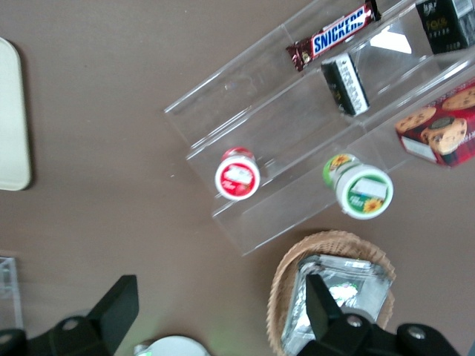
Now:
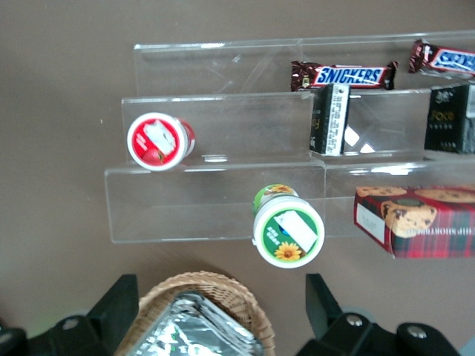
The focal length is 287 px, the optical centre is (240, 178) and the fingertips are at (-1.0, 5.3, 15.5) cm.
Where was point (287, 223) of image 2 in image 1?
[362, 187]
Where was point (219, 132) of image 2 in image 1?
[266, 139]
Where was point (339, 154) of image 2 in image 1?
[367, 107]
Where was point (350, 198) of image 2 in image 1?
[393, 134]
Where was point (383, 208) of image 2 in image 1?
[423, 137]
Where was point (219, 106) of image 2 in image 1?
[256, 121]
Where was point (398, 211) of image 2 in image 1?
[437, 137]
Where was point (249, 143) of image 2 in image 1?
[292, 134]
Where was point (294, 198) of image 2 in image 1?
[356, 168]
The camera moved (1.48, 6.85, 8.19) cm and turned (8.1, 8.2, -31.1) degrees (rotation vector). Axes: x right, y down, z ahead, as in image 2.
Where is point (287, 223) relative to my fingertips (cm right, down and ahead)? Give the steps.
In image 1: (362, 187)
Lens distortion: small
With the camera's turn undone = (362, 187) rotated by (-8.1, -8.2, 31.1) degrees = (288, 275)
Parallax in y = 275 − 223 = 52 px
Pixels from centre = 275 − 178 = 97 px
Depth = (focal length × move down − pixels from centre × move ahead) / parallax = (287 × 6.85 − 97 × 8.19) / 52 = (1965.95 − 794.43) / 52 = 1171.52 / 52 = 22.5 cm
Right of the camera = (x − centre x) × depth / focal length = (287 − 240) × 22.5 / 287 = 3.7 cm
Down from the camera = (y − centre y) × depth / focal length = (223 − 178) × 22.5 / 287 = 3.5 cm
Offset = (right, down, depth) − fingertips = (3.7, 3.5, 22.5) − (-1.0, 5.3, 15.5) = (4.7, -1.8, 7.0) cm
Between the fingers? no
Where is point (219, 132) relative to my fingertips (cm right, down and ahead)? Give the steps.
In image 1: (266, 139)
Lens distortion: small
With the camera's turn undone = (266, 139) rotated by (-8.1, -8.2, 31.1) degrees = (232, 186)
Parallax in y = 186 − 132 = 54 px
Pixels from centre = 186 − 178 = 8 px
Depth = (focal length × move down − pixels from centre × move ahead) / parallax = (287 × 6.85 − 8 × 8.19) / 54 = (1965.95 − 65.52) / 54 = 1900.43 / 54 = 35.2 cm
Right of the camera = (x − centre x) × depth / focal length = (219 − 240) × 35.2 / 287 = -2.6 cm
Down from the camera = (y − centre y) × depth / focal length = (132 − 178) × 35.2 / 287 = -5.6 cm
Offset = (right, down, depth) − fingertips = (-2.6, -5.6, 35.2) − (-1.0, 5.3, 15.5) = (-1.6, -10.9, 19.7) cm
Between the fingers? no
